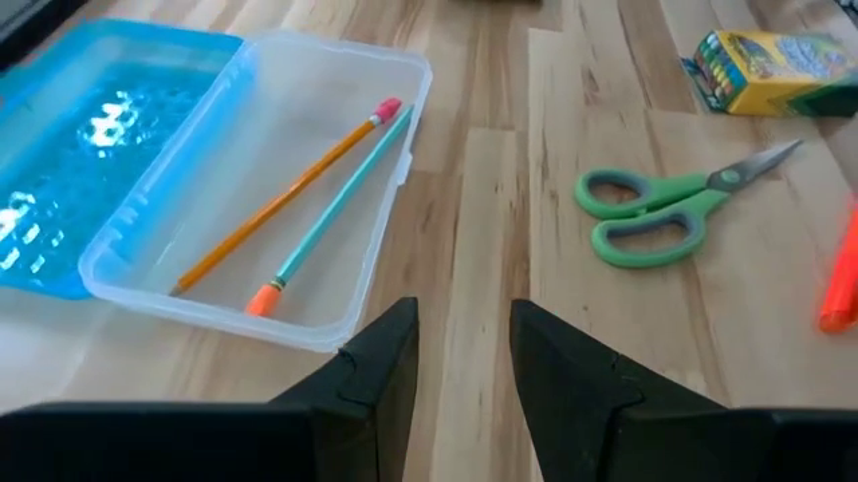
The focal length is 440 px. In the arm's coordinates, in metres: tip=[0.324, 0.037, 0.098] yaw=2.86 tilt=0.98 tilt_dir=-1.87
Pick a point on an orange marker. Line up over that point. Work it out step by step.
Orange marker: pixel (838, 305)
Spot straight below the gripper: (450, 431)
Gap right in the image ≈ 0.213 m
Gap up in the image ≈ 0.062 m
Image right, in the arm's axes = (cos(yaw), sin(yaw)) = (cos(2.86), sin(2.86)) = (-0.961, 0.278)
Image up, in the arm's axes = (-sin(yaw), cos(yaw)) = (-0.278, -0.961)
Move = gap right × image right + gap up × image up = 0.213 × (-0.961, 0.278) + 0.062 × (-0.278, -0.961) = (-0.222, 0.000) m
New position = tip + move = (0.324, 0.037) + (-0.222, 0.000) = (0.102, 0.037) m
Distance to move = √((-0.222)² + 0.000²) = 0.222 m
Lined up already (within 0.02 m)? 0.222 ≥ 0.02, so no
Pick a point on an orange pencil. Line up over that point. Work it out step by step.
Orange pencil: pixel (385, 111)
Spot straight below the gripper: (450, 431)
Gap right in the image ≈ -0.042 m
Gap up in the image ≈ 0.209 m
Image right, in the arm's axes = (cos(yaw), sin(yaw)) = (cos(2.86), sin(2.86)) = (-0.961, 0.278)
Image up, in the arm's axes = (-sin(yaw), cos(yaw)) = (-0.278, -0.961)
Move = gap right × image right + gap up × image up = -0.042 × (-0.961, 0.278) + 0.209 × (-0.278, -0.961) = (-0.018, -0.213) m
New position = tip + move = (0.324, 0.037) + (-0.018, -0.213) = (0.306, -0.176) m
Distance to move = √((-0.018)² + (-0.213)²) = 0.214 m
Lined up already (within 0.02 m)? 0.214 ≥ 0.02, so no
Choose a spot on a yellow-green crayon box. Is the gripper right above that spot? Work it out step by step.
Yellow-green crayon box: pixel (764, 74)
Spot straight below the gripper: (450, 431)
Gap right in the image ≈ 0.240 m
Gap up in the image ≈ 0.242 m
Image right, in the arm's axes = (cos(yaw), sin(yaw)) = (cos(2.86), sin(2.86)) = (-0.961, 0.278)
Image up, in the arm's axes = (-sin(yaw), cos(yaw)) = (-0.278, -0.961)
Move = gap right × image right + gap up × image up = 0.240 × (-0.961, 0.278) + 0.242 × (-0.278, -0.961) = (-0.298, -0.166) m
New position = tip + move = (0.324, 0.037) + (-0.298, -0.166) = (0.026, -0.129) m
Distance to move = √((-0.298)² + (-0.166)²) = 0.341 m
Lined up (within 0.02 m)? 0.341 ≥ 0.02, so no
